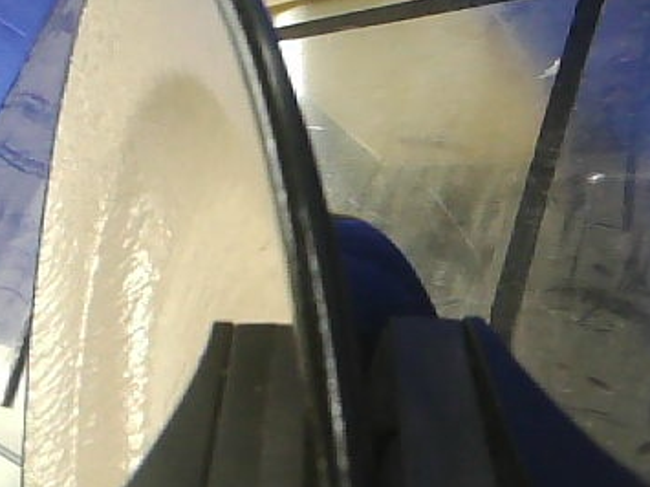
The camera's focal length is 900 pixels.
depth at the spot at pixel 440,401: 4 inches
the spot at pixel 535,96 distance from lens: 19 inches
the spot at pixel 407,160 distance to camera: 20 inches
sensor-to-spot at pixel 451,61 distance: 21 inches
